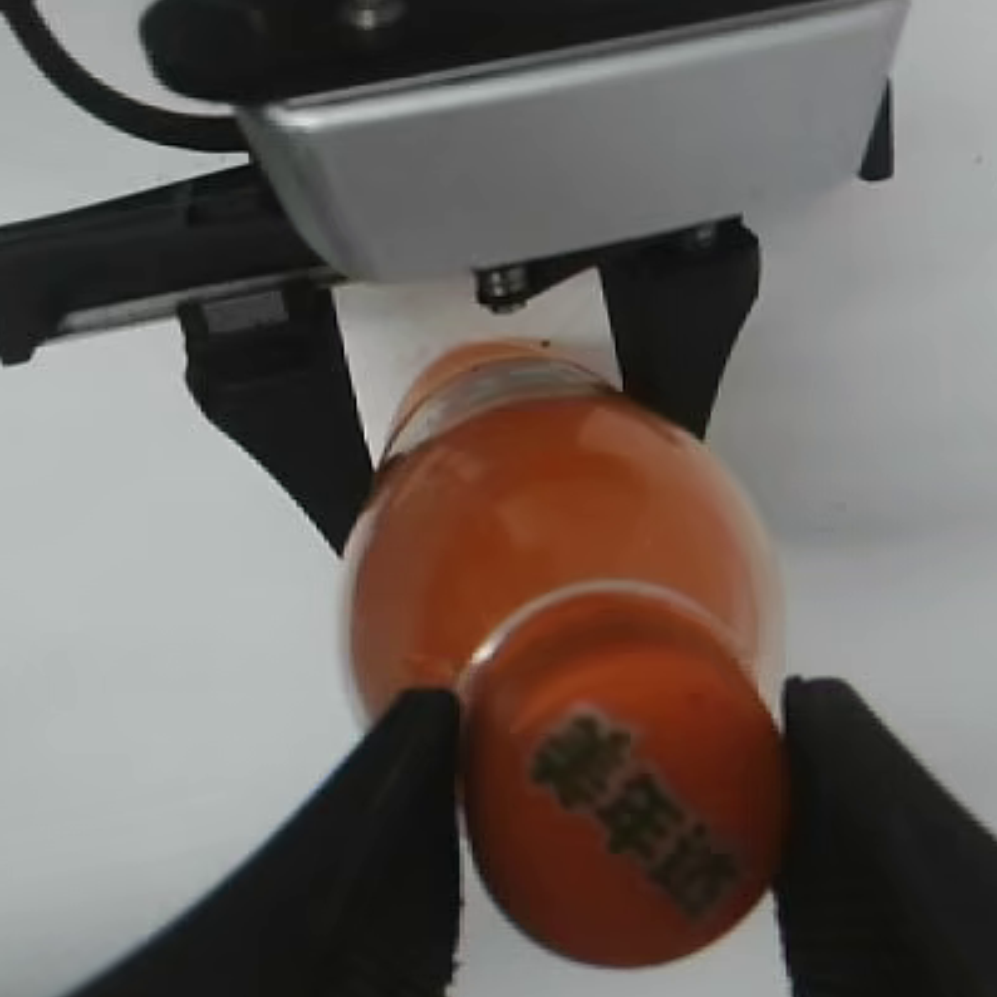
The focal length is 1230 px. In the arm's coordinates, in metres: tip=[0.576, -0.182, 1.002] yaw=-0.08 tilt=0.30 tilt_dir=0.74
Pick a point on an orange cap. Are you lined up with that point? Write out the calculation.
Orange cap: at (626, 817)
Going straight down, the gripper lands at: (624, 784)
Gap right in the image ≈ -0.002 m
Gap up in the image ≈ 0.002 m
Image right, in the arm's axes = (cos(yaw), sin(yaw)) = (cos(-0.08), sin(-0.08)) = (0.997, -0.080)
Image up, in the arm's axes = (-sin(yaw), cos(yaw)) = (0.080, 0.997)
Move = gap right × image right + gap up × image up = -0.002 × (0.997, -0.080) + 0.002 × (0.080, 0.997) = (-0.002, 0.002) m
Goal = tip + move = (0.576, -0.182) + (-0.002, 0.002) = (0.574, -0.180) m
Distance to move = √((-0.002)² + 0.002²) = 0.003 m
Lined up (within 0.02 m)? 0.003 < 0.02, so yes
